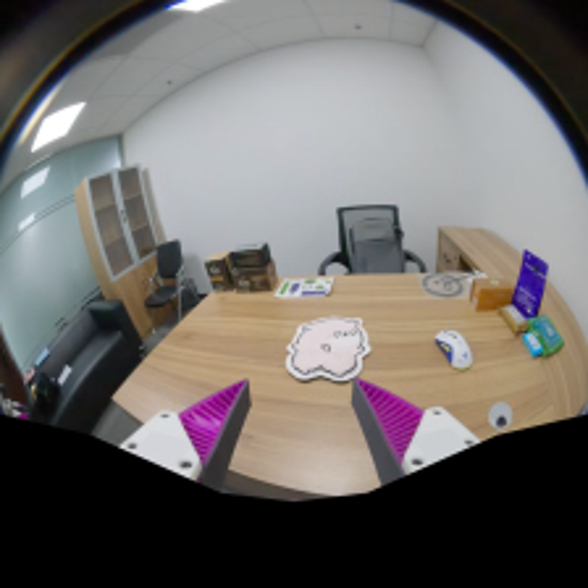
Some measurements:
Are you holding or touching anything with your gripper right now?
No, my gripper is open and empty.
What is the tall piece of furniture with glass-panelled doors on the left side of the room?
A wooden cabinet
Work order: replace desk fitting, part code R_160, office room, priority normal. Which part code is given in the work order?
R_160
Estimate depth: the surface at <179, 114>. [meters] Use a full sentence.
The photo places the surface at <179, 114> at a depth of 1.58m.
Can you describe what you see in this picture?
An open gripper with magenta-lined fingers faces a wooden office desk holding a pink cartoon-shaped mat, a computer mouse and some boxes, with office chairs, a dark sofa and a cabinet around the room.
